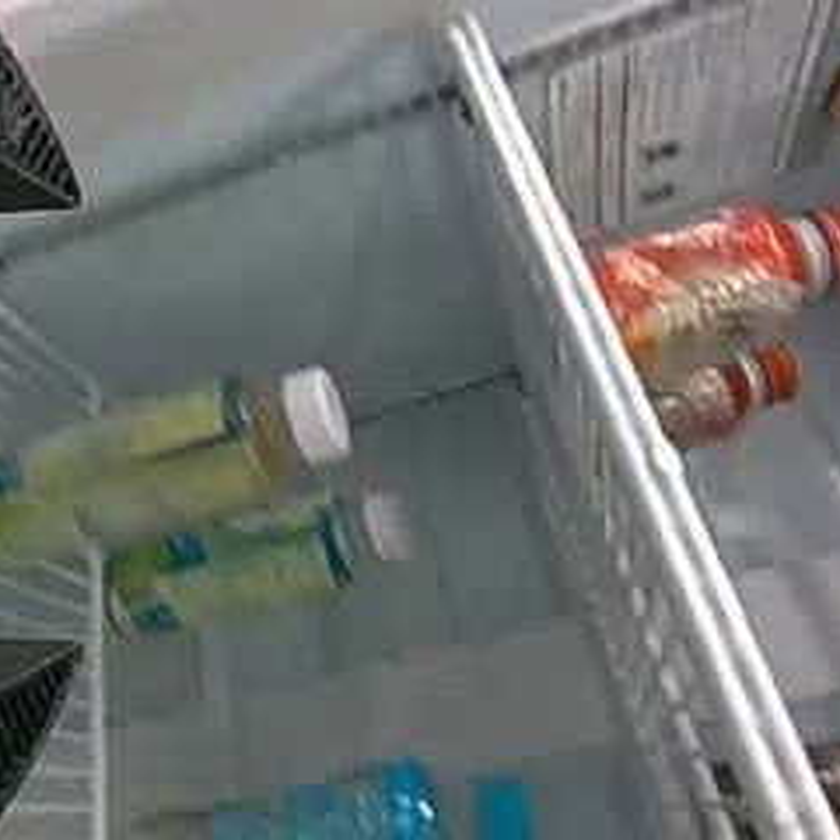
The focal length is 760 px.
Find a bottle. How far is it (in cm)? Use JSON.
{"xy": [211, 449], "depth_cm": 31.7}
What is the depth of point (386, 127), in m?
0.378
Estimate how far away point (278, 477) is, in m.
0.325
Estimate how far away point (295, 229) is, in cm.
42.8
